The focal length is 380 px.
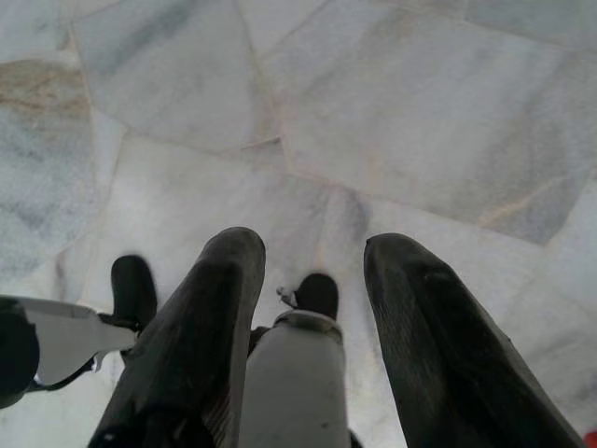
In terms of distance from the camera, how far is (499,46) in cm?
63.4

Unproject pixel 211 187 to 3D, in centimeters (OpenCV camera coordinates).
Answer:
(-15.1, -6.0, 66.4)

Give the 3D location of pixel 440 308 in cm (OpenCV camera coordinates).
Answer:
(2.4, 1.5, 6.3)

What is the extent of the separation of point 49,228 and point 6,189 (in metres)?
0.114

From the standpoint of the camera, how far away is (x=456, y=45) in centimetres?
64.0

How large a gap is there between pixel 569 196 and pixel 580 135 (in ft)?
0.339

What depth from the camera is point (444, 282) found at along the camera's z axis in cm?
6.9

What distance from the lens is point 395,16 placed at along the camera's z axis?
0.650 meters

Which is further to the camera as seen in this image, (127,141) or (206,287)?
(127,141)

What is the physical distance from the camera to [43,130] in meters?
0.694

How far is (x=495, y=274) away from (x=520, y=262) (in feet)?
0.146

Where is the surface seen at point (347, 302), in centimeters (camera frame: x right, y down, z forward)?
(8.6, 13.9, 63.8)

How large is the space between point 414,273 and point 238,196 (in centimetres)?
60.3

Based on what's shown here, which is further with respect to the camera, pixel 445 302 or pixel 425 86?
pixel 425 86

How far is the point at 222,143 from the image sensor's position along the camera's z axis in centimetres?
66.4

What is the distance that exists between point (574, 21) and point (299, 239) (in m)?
0.592

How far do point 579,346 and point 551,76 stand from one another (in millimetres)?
450

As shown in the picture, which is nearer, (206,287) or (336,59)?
(206,287)

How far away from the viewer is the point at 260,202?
25.84 inches

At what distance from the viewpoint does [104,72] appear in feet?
2.250

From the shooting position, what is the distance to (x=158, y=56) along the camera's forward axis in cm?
67.8
